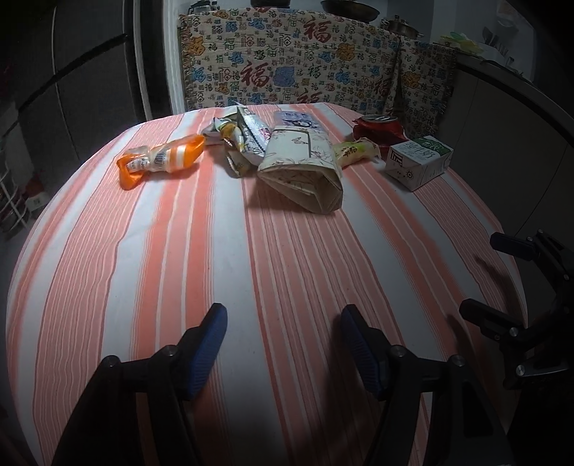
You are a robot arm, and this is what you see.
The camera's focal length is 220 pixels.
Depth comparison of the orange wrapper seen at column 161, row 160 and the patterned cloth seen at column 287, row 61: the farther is the patterned cloth.
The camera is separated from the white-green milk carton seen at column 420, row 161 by 19.3 centimetres.
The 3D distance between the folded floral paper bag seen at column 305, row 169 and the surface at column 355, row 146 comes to 11.7 centimetres.
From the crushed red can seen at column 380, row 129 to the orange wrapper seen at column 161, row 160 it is 27.4 centimetres.
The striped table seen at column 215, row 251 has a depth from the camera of 15.1 centimetres.
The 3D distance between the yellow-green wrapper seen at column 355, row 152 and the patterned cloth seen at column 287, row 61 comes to 75.6 centimetres.
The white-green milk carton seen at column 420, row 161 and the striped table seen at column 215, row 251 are 22.4 centimetres apart.
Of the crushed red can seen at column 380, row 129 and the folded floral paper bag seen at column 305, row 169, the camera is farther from the crushed red can.
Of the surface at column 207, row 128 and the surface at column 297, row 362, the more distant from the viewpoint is the surface at column 207, row 128.
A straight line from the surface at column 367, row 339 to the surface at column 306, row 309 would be 5.0 centimetres long.
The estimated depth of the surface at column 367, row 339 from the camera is 8.5 centimetres.
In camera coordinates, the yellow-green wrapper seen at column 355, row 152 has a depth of 23.0 centimetres.
